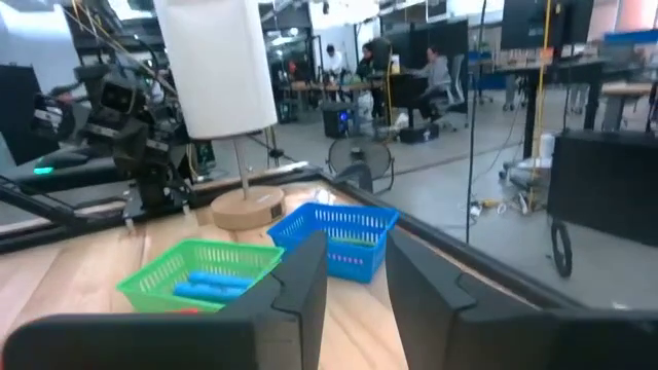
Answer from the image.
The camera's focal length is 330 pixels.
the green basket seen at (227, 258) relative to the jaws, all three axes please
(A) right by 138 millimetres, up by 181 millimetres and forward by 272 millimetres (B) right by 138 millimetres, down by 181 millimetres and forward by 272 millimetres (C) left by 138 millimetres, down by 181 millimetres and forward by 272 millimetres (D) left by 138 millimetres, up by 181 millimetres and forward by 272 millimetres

(C)

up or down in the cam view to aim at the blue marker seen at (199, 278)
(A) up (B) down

(B)

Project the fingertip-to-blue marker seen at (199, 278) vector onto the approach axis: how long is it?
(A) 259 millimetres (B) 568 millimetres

(A)

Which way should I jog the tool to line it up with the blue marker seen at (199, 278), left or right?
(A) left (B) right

(A)

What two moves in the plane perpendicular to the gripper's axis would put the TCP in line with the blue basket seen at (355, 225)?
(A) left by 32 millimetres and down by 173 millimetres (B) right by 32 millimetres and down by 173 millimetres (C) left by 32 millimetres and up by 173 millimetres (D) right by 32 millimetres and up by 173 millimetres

(B)

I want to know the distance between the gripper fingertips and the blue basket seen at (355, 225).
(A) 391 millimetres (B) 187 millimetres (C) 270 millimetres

(A)

